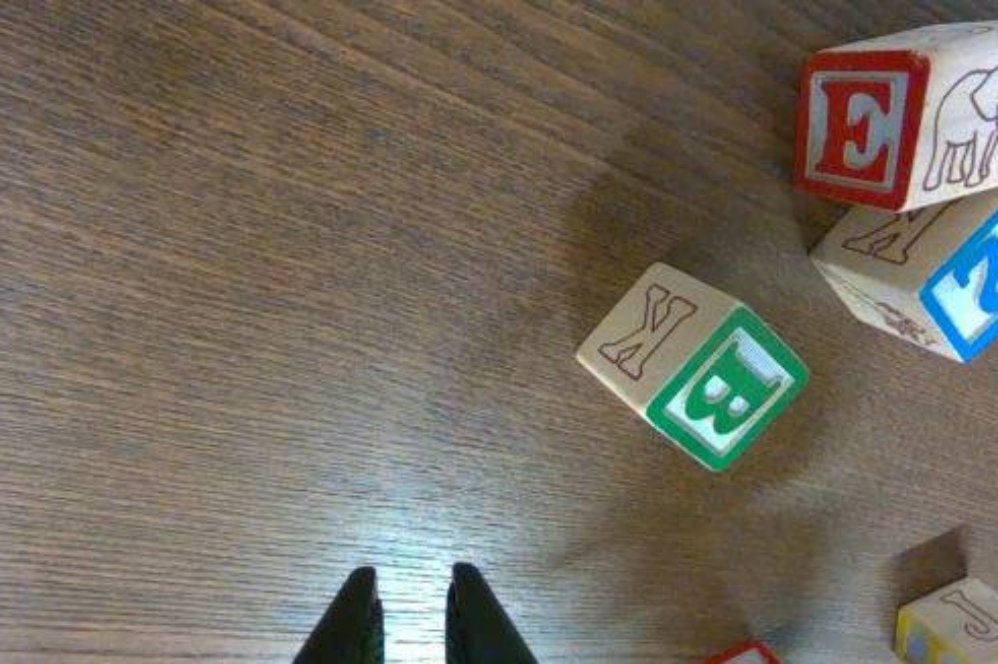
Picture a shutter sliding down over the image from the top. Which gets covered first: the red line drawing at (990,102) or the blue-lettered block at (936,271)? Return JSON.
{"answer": "the red line drawing"}
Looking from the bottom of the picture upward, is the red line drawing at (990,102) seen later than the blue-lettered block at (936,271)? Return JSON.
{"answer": "yes"}
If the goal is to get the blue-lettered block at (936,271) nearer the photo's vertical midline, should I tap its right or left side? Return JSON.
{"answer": "right"}
